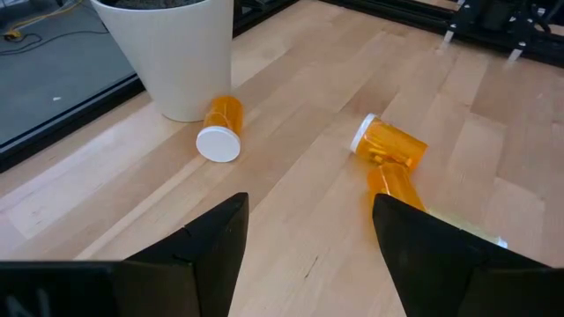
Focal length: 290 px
If only the white cap at <218, 142> can be moved, which way, right or left, should it go in the camera image to line up with the gripper?
Right

A tight bounding box around the orange bottle at <382, 144> must grow to also include the white cap at <218, 142>. Which side edge has to be pushed outward, the right or left one?
Left

If only the left half of the picture were kept, would the orange bottle at <382, 144> be cropped out?
Yes

